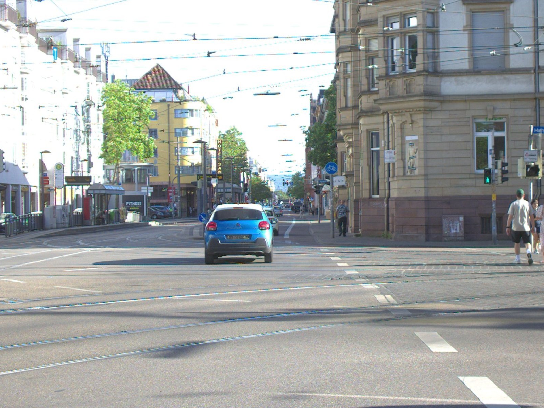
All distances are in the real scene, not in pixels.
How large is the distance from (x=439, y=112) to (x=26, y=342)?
33.0 meters

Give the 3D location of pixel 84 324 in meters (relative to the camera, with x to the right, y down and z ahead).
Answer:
(-2.37, 1.51, 14.79)

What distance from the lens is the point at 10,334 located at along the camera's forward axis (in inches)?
538

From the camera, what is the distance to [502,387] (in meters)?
9.75

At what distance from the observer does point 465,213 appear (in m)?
44.1

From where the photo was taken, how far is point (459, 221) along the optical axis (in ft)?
144

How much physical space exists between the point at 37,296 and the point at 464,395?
11.5m

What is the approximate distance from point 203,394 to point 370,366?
2174mm

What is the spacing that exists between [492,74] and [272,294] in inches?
1043

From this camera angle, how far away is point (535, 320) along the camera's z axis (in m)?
14.6

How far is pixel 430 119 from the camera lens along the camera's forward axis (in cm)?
4440

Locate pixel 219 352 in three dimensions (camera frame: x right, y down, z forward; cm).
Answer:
(-53, 151, 1195)

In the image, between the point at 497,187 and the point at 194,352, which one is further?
the point at 497,187

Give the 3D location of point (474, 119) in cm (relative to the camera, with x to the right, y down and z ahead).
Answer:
(768, -317, 4419)

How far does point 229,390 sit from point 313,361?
1901 mm

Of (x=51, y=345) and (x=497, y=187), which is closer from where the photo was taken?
(x=51, y=345)

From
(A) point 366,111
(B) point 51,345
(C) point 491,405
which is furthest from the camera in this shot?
(A) point 366,111

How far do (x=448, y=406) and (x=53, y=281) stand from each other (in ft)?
53.5

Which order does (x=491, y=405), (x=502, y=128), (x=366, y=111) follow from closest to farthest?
(x=491, y=405) < (x=502, y=128) < (x=366, y=111)

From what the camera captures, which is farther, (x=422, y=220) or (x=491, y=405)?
(x=422, y=220)

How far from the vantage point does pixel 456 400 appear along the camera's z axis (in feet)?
30.2

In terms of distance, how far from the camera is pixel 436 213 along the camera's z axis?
44238mm

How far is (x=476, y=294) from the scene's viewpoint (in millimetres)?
18673
